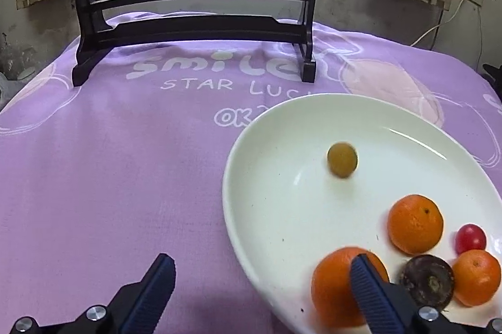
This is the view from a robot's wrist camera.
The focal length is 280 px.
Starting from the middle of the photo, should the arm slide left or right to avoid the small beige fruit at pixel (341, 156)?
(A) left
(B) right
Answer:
A
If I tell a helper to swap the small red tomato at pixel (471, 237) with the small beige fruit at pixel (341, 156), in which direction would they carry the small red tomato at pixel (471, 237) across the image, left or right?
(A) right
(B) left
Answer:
B
